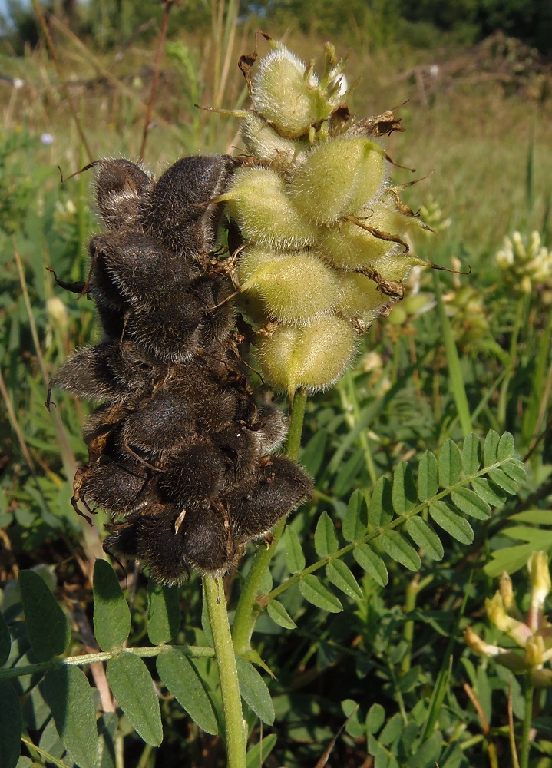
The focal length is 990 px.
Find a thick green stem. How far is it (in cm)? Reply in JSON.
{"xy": [266, 553], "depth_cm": 13.0}
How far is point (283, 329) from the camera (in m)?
0.121
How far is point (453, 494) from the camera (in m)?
0.134
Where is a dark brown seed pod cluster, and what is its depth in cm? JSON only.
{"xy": [171, 383], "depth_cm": 11.5}
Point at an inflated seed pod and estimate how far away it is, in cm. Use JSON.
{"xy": [289, 283], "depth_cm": 11.5}
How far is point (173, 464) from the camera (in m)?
0.115
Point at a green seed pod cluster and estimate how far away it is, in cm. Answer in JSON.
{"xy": [315, 220], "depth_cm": 11.6}
